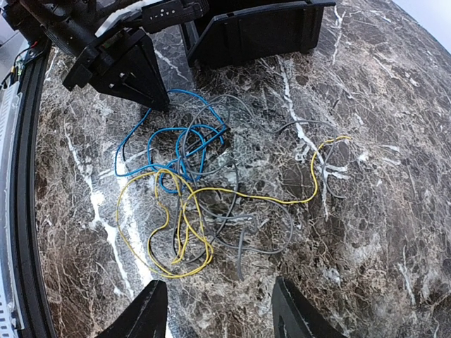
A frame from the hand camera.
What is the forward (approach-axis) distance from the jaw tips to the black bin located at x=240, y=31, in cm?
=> Something like 20.1 cm.
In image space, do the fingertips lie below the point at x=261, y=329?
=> No.
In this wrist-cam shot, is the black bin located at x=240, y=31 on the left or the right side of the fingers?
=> right
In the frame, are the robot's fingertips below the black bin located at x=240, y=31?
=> Yes.
